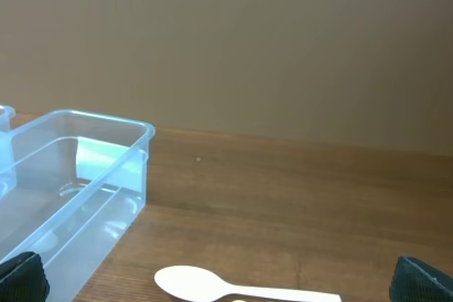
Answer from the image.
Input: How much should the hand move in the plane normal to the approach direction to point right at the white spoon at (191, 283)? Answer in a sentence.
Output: Move the gripper 1.0 in to the left and 6.7 in down.
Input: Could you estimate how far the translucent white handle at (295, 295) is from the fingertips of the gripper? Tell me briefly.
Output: Looks like 10.2 in.
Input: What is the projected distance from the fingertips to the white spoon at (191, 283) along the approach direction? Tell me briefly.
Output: The white spoon at (191, 283) is 6.3 in ahead.
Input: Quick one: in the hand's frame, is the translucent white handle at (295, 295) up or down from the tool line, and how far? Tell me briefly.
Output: You'd move 7.5 in down.
